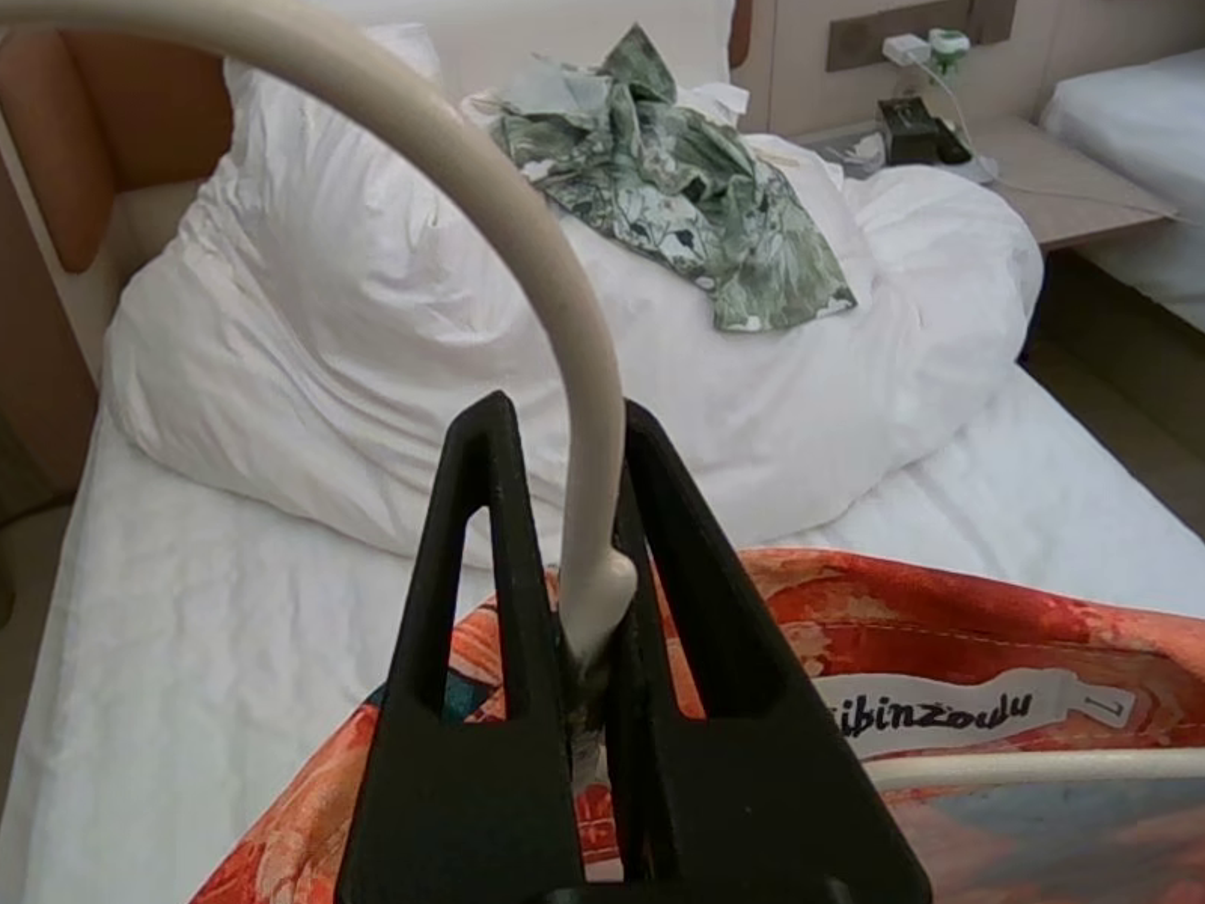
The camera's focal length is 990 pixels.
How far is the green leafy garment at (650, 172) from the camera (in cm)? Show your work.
True size ≈ 38.6 cm
Endpoints: (541, 59), (797, 324)
Size in the image = √((797 - 541)² + (324 - 59)²) = 368 px
Distance = focal length × true size / size in the image = 990 × 38.6 / 368 = 103.8 cm
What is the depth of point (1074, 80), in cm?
185.7
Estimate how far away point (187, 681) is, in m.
0.99
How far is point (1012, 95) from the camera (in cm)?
188.7
